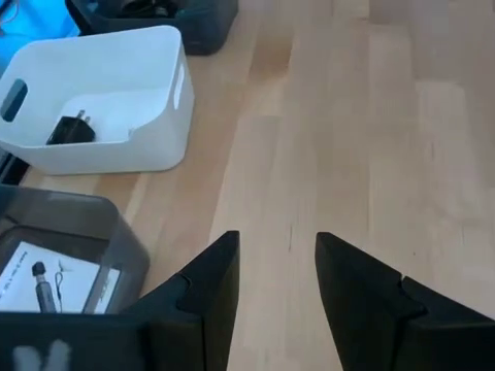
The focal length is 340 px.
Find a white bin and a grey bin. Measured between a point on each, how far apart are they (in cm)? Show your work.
White bin: at (111, 94), depth: about 42.1 cm
Grey bin: at (29, 259), depth: about 29.9 cm
Offset across the image: about 18.6 cm
Depth offset = 42.1 - 29.9 = 12.2 cm
Distance = sqrt(offset across the image^2 + depth offset^2) = sqrt(18.6^2 + 12.2^2) = 22.2 cm
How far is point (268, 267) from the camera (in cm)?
28.2
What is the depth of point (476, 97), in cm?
33.5
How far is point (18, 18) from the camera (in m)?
2.31
